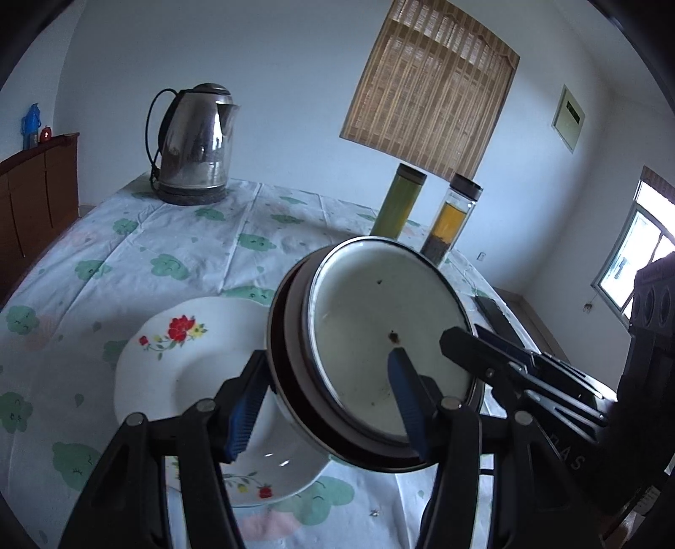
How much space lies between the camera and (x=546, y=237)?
2.26 metres

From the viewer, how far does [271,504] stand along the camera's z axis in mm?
135

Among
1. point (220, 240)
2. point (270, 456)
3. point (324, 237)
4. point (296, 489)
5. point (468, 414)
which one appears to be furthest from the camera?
point (324, 237)

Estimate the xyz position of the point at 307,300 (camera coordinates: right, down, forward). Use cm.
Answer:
(-0.9, 0.5, 10.0)

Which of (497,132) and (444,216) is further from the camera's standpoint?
(497,132)

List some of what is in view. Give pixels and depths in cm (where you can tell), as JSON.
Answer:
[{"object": "white plate", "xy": [180, 372], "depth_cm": 17.9}, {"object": "white enamel bowl", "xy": [385, 349]}]

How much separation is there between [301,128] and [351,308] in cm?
168.9

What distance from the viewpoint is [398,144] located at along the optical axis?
5.334ft

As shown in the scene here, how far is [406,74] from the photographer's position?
1281 mm

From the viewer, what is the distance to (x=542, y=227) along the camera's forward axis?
2.17 m

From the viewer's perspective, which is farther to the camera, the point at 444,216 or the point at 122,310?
the point at 444,216

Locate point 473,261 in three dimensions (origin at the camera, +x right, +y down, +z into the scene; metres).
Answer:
(1.486, -0.280, 2.357)

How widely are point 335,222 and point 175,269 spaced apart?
374 millimetres

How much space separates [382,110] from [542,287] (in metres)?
2.88

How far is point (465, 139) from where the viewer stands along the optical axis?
1594 mm

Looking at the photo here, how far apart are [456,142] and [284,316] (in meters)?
2.16

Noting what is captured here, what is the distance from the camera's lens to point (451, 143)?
162.0cm

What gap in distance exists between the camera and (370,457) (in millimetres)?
81
